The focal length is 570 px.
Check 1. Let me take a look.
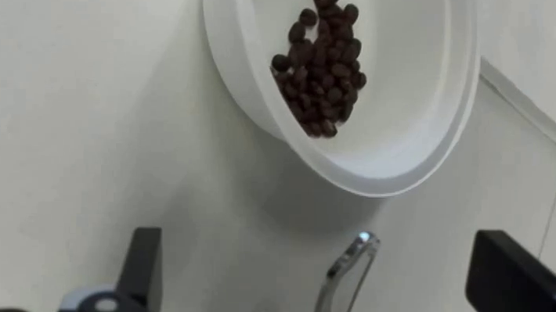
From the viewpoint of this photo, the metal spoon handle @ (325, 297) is 287 millimeters away.
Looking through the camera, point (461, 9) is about 283 millimeters away.
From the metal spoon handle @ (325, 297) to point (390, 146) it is 82 millimeters.
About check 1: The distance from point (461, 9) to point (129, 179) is 175 millimeters.
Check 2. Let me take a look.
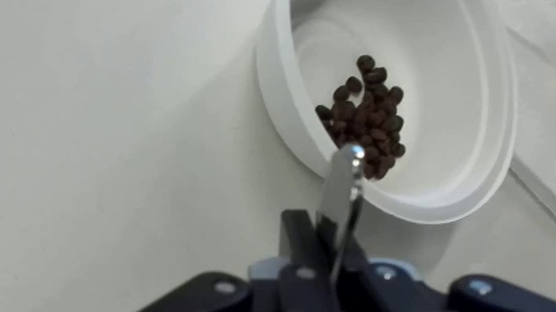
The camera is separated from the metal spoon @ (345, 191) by 142 millimeters.
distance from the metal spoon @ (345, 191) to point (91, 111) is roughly 123 millimeters
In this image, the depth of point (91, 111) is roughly 222 millimeters.
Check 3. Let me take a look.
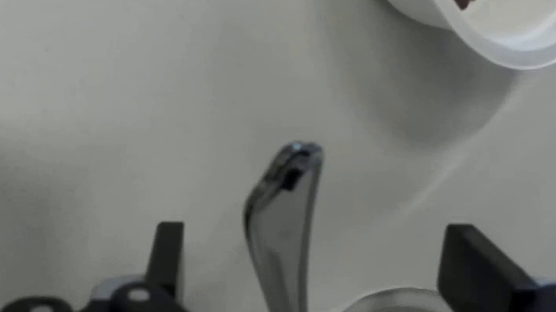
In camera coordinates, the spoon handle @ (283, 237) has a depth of 140 millimeters.
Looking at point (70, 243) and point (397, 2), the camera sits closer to point (70, 243).
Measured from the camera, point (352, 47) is 255 millimeters away.
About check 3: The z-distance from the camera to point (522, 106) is 339 millimeters.
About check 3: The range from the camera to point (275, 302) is 155 millimeters.
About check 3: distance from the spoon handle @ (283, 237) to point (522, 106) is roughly 243 millimeters
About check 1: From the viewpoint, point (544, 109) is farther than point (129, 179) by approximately 245 millimeters.
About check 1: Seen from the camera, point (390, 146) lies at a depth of 262 millimeters.
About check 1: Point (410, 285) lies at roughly 344 millimeters from the camera.
